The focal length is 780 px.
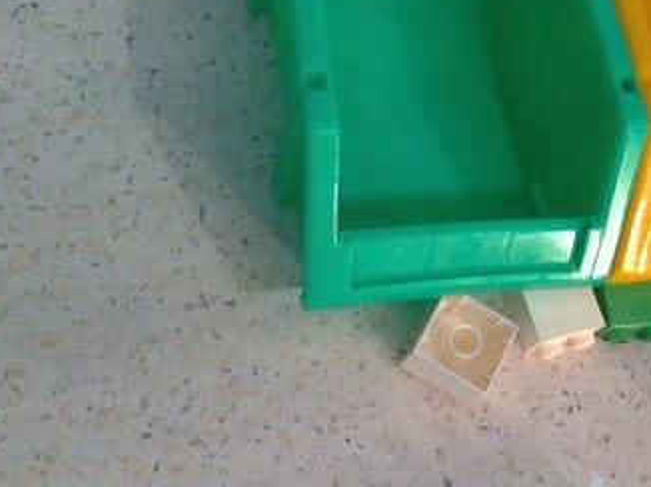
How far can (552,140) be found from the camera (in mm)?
311

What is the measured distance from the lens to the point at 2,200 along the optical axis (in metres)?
0.296

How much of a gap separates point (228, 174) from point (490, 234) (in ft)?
0.352

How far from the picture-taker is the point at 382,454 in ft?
0.926

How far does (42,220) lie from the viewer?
29.6 centimetres

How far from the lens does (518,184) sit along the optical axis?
1.099 ft

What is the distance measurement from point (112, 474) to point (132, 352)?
1.68 inches

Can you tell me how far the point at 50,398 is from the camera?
10.65 inches

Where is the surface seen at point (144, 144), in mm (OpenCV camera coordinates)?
(-68, -37, 315)

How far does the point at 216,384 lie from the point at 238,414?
0.044ft

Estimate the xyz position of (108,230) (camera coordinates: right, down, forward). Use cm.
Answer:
(-7.8, -0.4, 29.8)

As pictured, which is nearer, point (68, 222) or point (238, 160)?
point (68, 222)

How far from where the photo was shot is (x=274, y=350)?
291 millimetres

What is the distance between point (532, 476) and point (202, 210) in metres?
0.164

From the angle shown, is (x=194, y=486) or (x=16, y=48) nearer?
(x=194, y=486)

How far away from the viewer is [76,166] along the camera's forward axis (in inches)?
12.06

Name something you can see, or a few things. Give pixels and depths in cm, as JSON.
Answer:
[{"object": "small green brick", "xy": [638, 308], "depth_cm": 30.9}]
